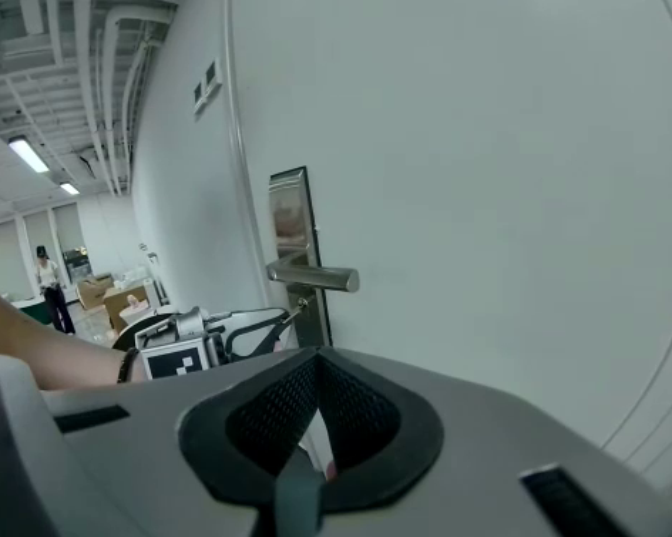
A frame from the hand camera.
Prompt: Measure the straight-line distance from the door handle seen at (315, 277) to the spot at pixel (188, 299). [centimetres] Digits only.
Response: 155.8

Prompt: What distance is the spot at pixel (336, 195) from the camera at? [centimetres] Digits only.
Response: 23.9

Prompt: I need to know: is the spot at pixel (295, 67) nearer the camera than the spot at pixel (204, 111) is?
Response: Yes

Prompt: What's the z-distance of the door handle seen at (315, 277) from the camera? [centimetres] Digits only.
Response: 22.1

Prompt: How far would I have to move to get from the spot at pixel (491, 265) to the spot at pixel (295, 67) in a straight line? [centimetres] Digits only.
Response: 31.9

Prompt: What distance is the spot at pixel (171, 174) from the camera at? [centimetres] Digits only.
Response: 84.5

Prompt: The spot at pixel (491, 265) — depth? [centimetres] Digits only.
Response: 17.5

Prompt: Tell me if the spot at pixel (309, 304) is nearer to the camera than 70 centimetres.
Response: Yes

